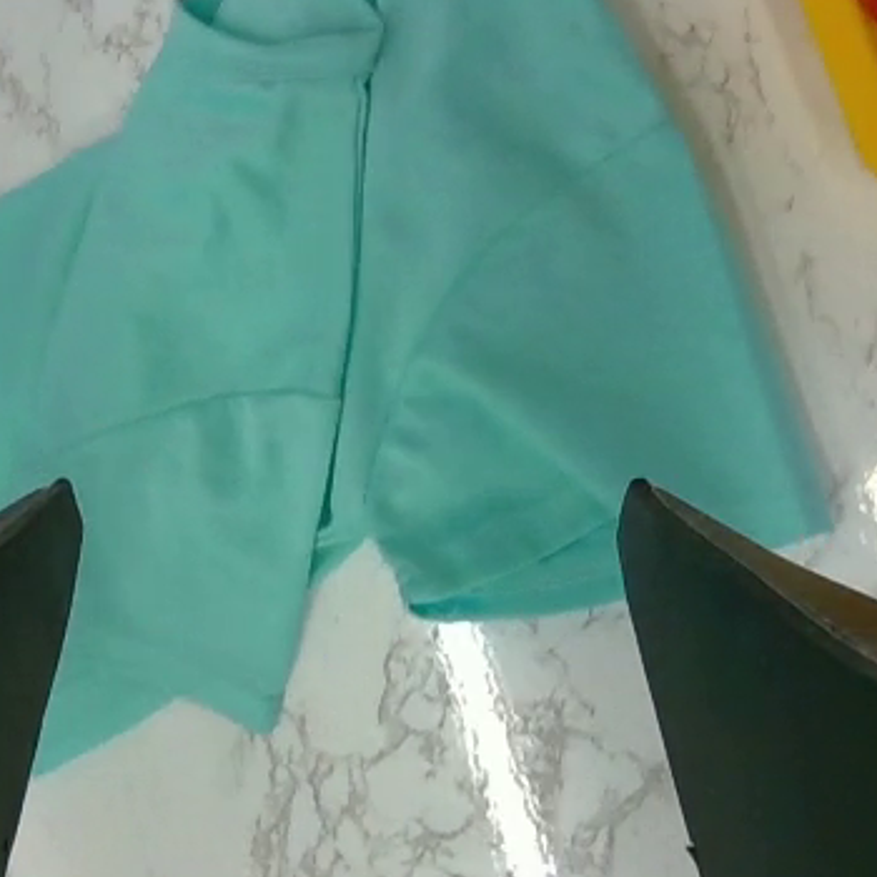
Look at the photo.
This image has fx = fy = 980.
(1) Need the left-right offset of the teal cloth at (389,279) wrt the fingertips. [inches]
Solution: Right 0.6 in
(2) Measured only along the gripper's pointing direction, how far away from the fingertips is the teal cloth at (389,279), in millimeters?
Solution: 180 mm
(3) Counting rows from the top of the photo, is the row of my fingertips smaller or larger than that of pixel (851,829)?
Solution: Smaller
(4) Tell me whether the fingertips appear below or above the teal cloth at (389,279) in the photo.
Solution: Below
